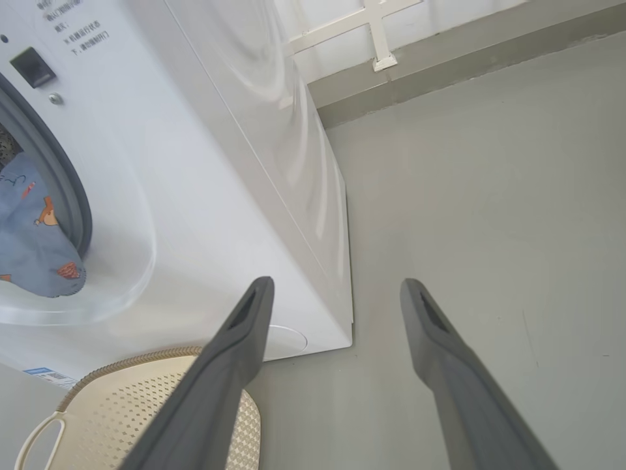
Q: What's the distance to pixel (431,93) from the camera position, in centimetres? Number only.
A: 84.1
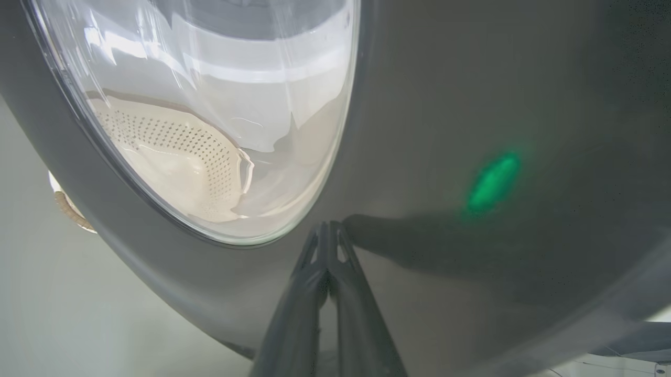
Q: What's the distance to pixel (66,289) from the camera position, in centimetres? Number only.
A: 37.8
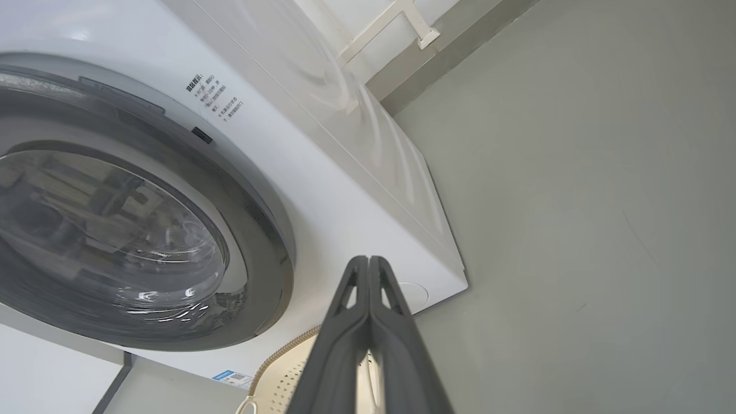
Q: What's the distance to pixel (252,176) from the camera position, in centimetres? Number only.
A: 34.9
